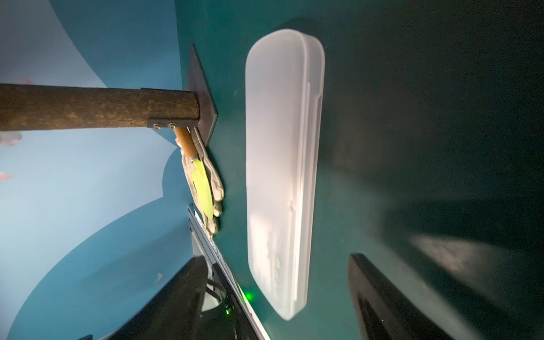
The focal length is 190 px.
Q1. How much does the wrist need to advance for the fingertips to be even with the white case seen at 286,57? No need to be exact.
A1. 0.08 meters

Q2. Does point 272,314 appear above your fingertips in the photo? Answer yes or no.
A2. No

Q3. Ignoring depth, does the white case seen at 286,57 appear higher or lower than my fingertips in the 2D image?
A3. Higher

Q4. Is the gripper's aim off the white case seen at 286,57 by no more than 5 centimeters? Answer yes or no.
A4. No

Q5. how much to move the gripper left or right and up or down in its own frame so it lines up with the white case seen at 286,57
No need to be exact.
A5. Right: 0.01 meters and up: 0.09 meters

